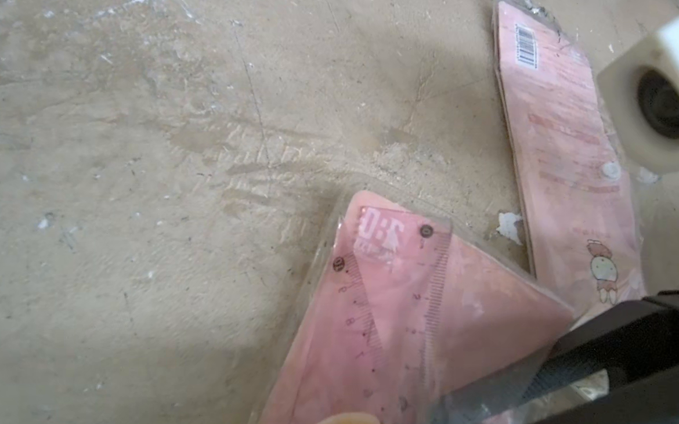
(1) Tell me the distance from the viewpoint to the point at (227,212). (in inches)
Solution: Close to 5.8 inches.
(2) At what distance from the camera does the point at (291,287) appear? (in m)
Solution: 0.143 meters.
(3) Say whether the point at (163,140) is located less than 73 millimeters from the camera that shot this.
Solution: no
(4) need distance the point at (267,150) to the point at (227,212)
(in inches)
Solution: approx 1.2 inches
